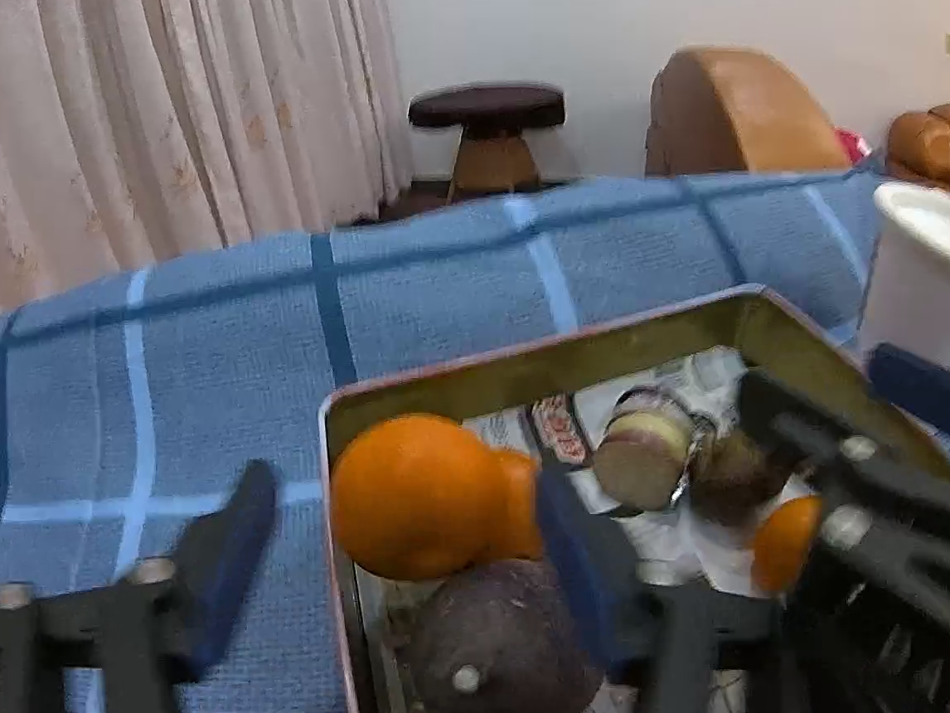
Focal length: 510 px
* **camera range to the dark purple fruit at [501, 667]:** 94 millimeters
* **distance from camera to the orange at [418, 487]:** 124 millimeters
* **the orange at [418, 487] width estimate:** 47 millimeters
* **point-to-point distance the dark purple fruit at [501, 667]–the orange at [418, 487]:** 49 millimeters
